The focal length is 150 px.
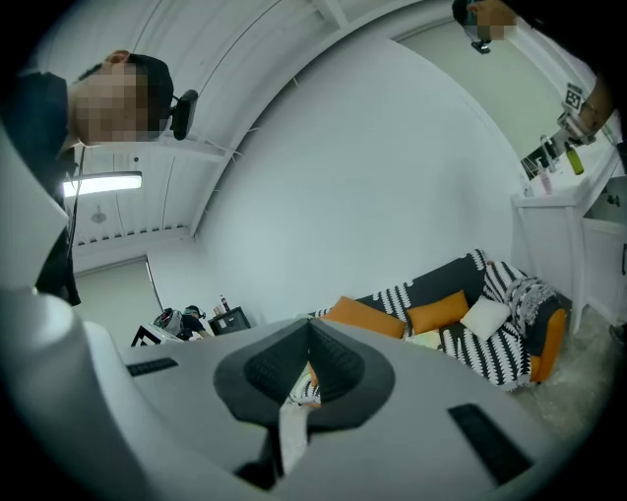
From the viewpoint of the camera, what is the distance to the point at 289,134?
1217 millimetres

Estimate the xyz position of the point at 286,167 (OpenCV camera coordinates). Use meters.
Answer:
(-0.256, -0.797, 1.308)

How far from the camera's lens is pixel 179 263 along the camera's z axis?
235.7 cm

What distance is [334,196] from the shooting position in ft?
3.68

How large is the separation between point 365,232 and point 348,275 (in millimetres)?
363

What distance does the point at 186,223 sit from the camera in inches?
103.78

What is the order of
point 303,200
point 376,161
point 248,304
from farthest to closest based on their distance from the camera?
point 248,304, point 303,200, point 376,161

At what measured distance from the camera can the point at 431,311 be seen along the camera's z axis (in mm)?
711

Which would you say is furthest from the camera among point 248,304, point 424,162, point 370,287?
point 248,304

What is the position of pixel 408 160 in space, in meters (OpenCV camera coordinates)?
(0.628, -0.586, 0.788)

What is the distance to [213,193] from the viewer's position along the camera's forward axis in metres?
2.16

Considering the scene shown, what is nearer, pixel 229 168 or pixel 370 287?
pixel 370 287

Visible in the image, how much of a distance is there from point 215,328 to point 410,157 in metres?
2.68

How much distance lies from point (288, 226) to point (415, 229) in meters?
1.07

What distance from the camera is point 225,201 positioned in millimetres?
1969

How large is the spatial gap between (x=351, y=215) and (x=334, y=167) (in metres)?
0.41

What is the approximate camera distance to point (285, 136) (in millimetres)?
1248

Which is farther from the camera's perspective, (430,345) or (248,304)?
(248,304)

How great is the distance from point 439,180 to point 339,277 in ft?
3.32

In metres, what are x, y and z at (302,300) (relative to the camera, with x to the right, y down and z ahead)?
(-0.111, 0.518, 1.487)

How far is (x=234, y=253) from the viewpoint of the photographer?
2.04m

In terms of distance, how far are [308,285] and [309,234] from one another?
49.4cm

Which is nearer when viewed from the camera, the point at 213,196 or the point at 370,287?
the point at 370,287
